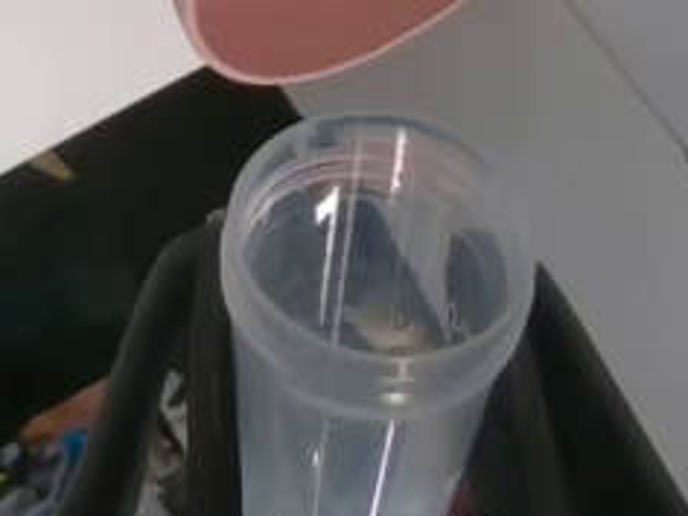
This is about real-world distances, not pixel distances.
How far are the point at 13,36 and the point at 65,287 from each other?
0.62 m

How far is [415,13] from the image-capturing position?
0.31 meters

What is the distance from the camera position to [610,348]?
1.691 ft

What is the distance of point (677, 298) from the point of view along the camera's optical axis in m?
0.47

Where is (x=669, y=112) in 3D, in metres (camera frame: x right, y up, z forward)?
(0.143, 0.064, 0.435)

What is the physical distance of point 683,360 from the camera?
18.93 inches

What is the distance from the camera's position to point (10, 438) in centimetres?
84.7

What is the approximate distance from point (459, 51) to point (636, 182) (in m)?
0.13

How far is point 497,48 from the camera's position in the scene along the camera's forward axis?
50.4 centimetres

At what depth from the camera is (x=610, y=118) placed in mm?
461

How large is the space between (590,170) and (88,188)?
2.002 feet

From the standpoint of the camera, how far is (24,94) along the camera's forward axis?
1.138 feet

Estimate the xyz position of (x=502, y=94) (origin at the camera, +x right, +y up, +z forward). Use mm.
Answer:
(83, 86, 513)

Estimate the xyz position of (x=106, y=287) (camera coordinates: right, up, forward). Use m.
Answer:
(-0.234, -0.029, 0.913)

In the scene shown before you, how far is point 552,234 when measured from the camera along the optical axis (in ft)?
1.70

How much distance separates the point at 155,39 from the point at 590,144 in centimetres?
22.3
